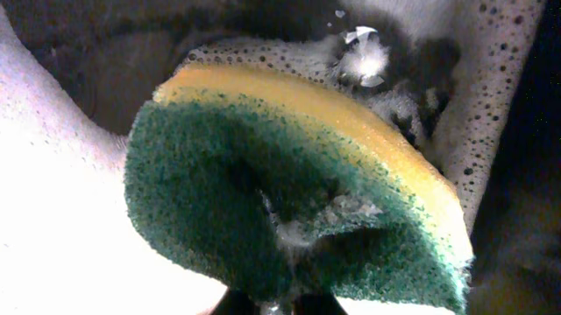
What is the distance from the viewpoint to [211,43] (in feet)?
0.234

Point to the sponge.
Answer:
[289,201]

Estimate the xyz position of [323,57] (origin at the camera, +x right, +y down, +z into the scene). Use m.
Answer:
(0.011, -0.025, 0.071)

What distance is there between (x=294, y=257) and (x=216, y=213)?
2.4cm

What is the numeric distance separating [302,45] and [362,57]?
1.5 centimetres

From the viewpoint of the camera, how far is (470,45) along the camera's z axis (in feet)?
0.221

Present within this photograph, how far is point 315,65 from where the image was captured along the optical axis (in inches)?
2.81

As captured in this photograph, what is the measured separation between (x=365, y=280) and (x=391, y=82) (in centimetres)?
5.3

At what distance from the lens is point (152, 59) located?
0.074 m

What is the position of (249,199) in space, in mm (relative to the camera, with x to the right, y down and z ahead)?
(-8, 11, 75)

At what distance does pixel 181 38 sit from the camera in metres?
0.071

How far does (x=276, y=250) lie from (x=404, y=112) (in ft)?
0.165

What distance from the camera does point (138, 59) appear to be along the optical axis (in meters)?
0.074

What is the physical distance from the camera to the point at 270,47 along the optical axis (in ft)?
0.232

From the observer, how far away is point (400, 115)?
0.075 meters
